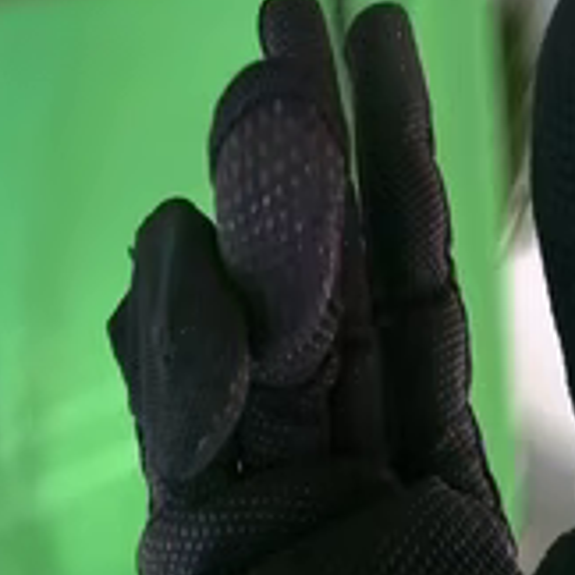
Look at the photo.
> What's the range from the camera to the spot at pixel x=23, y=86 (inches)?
42.1 inches
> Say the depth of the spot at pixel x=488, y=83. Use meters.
1.412 meters
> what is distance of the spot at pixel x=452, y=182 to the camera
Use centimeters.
137.1 centimeters
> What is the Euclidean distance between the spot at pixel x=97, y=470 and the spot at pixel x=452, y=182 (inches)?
48.5 inches
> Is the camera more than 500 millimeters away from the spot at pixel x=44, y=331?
yes
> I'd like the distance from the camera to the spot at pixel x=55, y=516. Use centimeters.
114.0 centimeters
